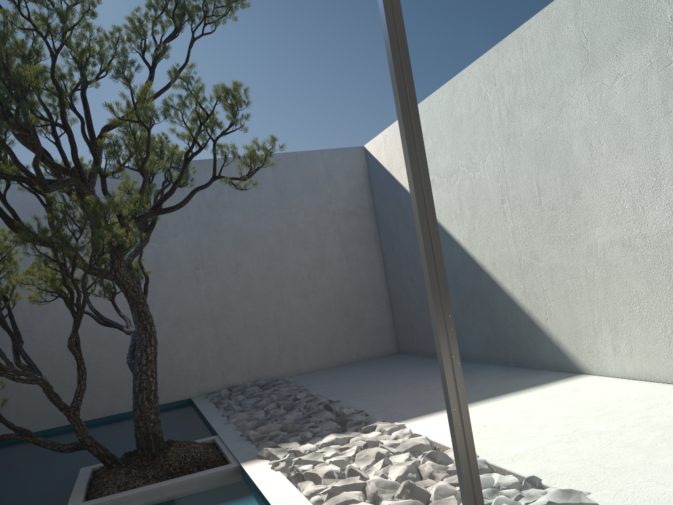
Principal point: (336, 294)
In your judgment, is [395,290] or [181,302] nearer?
[181,302]

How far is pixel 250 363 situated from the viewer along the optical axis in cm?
700

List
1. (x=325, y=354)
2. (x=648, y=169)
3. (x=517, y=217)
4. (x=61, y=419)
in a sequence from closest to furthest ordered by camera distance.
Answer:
1. (x=517, y=217)
2. (x=648, y=169)
3. (x=61, y=419)
4. (x=325, y=354)

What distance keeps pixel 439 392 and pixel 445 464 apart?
1.79 metres

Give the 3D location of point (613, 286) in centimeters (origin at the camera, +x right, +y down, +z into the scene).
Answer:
(68, -2, 142)

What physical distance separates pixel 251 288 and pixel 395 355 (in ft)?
6.65

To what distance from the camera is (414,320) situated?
7.07 m

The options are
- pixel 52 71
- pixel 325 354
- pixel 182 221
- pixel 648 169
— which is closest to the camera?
pixel 648 169

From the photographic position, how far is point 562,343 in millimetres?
1366

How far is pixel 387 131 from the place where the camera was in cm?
692

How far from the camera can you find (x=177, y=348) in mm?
6730

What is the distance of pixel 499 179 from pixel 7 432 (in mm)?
6381

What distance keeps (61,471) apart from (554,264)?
425 centimetres

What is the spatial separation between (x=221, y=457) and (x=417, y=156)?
3173 millimetres

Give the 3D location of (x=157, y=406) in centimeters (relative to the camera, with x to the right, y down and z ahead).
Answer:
(-117, 73, 379)

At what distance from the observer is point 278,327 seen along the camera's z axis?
7.14 m

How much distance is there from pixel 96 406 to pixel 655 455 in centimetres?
611

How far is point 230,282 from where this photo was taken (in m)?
6.97

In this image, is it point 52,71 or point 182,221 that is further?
point 182,221

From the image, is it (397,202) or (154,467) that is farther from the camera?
(397,202)

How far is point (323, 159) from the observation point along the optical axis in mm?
7429

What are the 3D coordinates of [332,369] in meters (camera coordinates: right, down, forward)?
(-0.04, 0.92, 7.16)

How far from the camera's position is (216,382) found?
6.86 meters
